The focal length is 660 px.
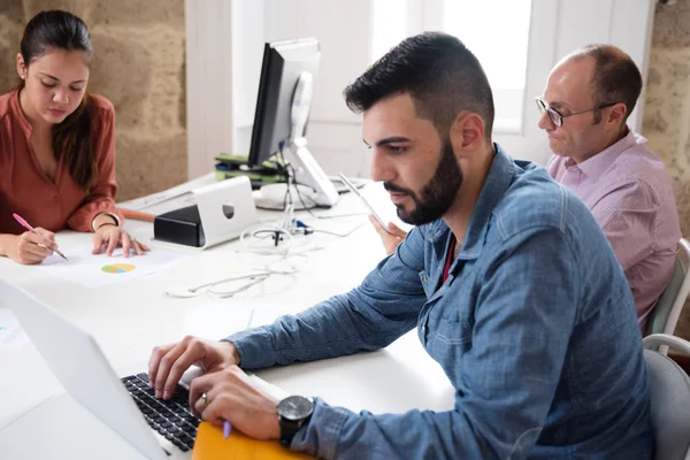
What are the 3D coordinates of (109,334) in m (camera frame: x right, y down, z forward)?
(-0.47, 0.21, 1.30)

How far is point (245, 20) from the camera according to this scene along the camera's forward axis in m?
3.44

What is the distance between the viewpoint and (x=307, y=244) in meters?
2.00

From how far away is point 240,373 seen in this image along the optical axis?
3.33ft

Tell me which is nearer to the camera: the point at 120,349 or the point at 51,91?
the point at 120,349

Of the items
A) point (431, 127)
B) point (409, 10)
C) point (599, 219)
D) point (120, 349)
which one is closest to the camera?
point (431, 127)

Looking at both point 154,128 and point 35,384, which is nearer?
point 35,384

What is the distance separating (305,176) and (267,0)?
4.95ft

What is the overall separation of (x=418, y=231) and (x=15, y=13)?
304cm

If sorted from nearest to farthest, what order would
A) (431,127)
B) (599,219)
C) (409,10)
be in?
(431,127) → (599,219) → (409,10)

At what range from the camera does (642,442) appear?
1.00m

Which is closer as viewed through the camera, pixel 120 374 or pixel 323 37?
pixel 120 374

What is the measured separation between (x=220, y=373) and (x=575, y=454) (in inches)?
21.1

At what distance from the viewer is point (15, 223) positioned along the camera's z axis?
2039 mm

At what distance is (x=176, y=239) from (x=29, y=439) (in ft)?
3.45

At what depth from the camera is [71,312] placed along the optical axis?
141 cm

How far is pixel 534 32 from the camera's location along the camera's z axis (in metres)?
2.86

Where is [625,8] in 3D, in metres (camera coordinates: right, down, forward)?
(1.14, -0.90, 2.68)

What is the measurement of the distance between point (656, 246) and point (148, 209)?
1.62 metres

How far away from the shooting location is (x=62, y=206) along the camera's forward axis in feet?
6.87

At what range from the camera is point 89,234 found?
207cm

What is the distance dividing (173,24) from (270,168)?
126 centimetres

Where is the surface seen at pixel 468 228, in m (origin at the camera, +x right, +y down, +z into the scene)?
(0.19, 0.00, 1.02)
